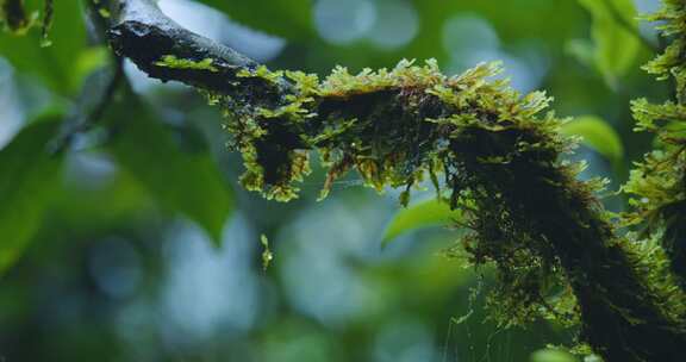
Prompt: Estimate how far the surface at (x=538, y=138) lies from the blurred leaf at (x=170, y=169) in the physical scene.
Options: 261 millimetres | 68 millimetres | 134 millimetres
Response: 261 millimetres

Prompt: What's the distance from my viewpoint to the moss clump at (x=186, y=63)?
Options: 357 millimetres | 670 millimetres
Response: 357 millimetres

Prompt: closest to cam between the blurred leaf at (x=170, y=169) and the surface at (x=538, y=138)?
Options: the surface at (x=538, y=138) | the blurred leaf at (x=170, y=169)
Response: the surface at (x=538, y=138)

